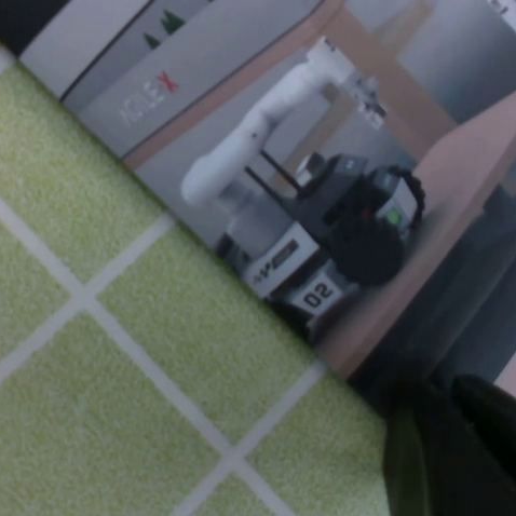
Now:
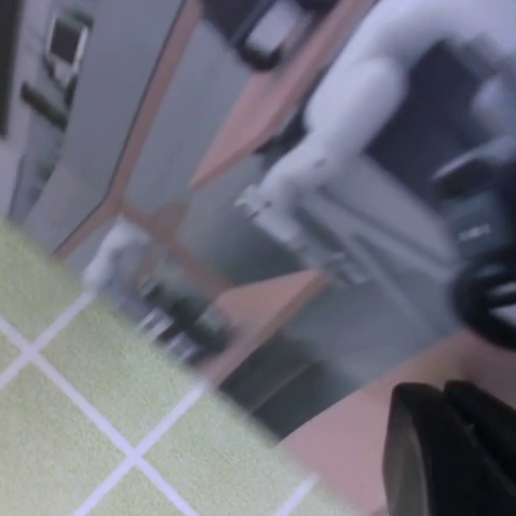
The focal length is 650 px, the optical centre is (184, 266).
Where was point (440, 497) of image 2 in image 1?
on the gripper
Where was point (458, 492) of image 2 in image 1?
on the gripper
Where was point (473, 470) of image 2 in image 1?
on the gripper
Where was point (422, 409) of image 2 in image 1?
on the gripper
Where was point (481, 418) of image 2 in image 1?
on the gripper
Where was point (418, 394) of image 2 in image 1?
on the gripper
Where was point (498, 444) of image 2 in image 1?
on the gripper
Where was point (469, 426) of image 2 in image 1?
on the gripper
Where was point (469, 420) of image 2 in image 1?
on the gripper
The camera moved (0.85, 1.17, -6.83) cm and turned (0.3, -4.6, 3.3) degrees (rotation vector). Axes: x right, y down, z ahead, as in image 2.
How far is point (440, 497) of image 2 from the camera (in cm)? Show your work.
Match in image 1: it moves with the camera, so can't triangulate
Depth: about 7.7 cm
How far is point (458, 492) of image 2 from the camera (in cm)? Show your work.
Match in image 1: it moves with the camera, so can't triangulate
Depth: about 7.7 cm
